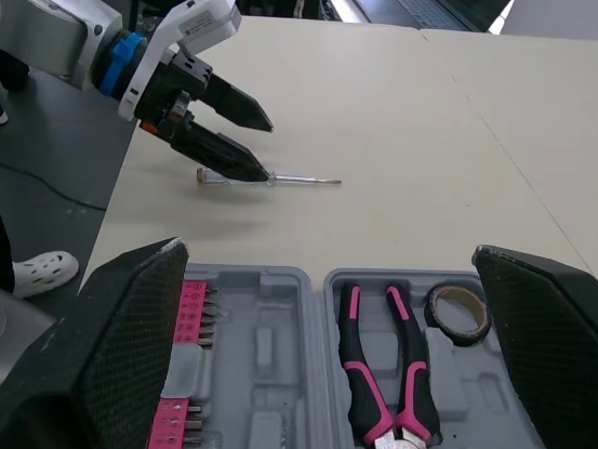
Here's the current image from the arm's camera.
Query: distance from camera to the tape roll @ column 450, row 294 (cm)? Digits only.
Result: 29.0
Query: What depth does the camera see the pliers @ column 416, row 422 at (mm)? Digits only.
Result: 222
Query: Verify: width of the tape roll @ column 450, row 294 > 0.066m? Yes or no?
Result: no
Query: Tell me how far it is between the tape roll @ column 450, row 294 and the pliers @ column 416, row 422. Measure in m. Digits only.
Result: 0.098
